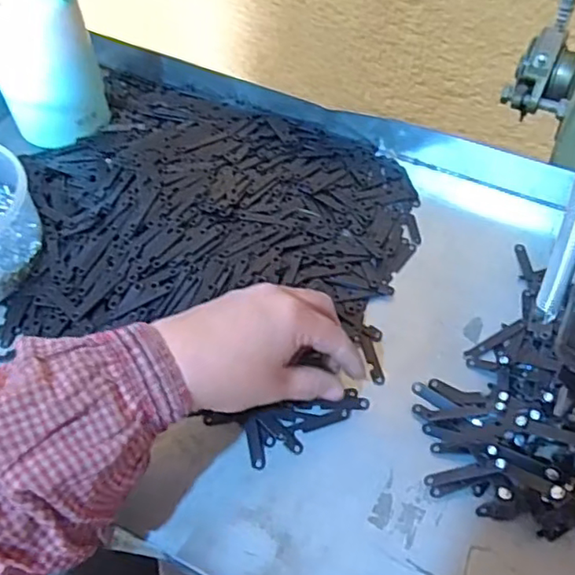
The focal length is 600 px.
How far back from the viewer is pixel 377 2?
125.4cm

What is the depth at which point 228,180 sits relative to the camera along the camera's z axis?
0.532 m

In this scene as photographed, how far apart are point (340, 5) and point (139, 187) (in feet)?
3.205

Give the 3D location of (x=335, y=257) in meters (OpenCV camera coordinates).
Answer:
(0.039, -0.023, 0.486)

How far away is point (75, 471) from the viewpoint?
0.920 ft

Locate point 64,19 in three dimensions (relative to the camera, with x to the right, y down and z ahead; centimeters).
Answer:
(-18.6, -22.4, 52.5)

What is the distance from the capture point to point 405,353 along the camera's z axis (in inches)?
17.31

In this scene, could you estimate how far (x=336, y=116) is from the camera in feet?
1.905

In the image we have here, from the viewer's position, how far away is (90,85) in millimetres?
576

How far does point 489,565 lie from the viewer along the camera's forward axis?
0.344 meters

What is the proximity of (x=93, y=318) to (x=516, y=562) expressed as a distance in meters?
0.336

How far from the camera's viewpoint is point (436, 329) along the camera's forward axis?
17.87 inches

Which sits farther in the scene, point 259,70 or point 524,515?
point 259,70

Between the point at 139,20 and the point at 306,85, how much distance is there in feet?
1.697

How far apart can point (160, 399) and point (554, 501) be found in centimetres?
22.9

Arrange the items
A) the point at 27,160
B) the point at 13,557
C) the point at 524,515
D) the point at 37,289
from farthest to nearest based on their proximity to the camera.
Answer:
the point at 27,160
the point at 37,289
the point at 524,515
the point at 13,557

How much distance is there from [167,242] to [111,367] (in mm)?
201

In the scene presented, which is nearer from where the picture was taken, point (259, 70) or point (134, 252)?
point (134, 252)

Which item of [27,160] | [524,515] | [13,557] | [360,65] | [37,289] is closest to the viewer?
[13,557]

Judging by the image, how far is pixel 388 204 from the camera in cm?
53.3

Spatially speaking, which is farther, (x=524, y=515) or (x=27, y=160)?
(x=27, y=160)

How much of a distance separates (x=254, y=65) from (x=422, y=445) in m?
1.322

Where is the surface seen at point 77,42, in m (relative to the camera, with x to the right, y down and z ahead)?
(-0.183, -0.213, 0.546)
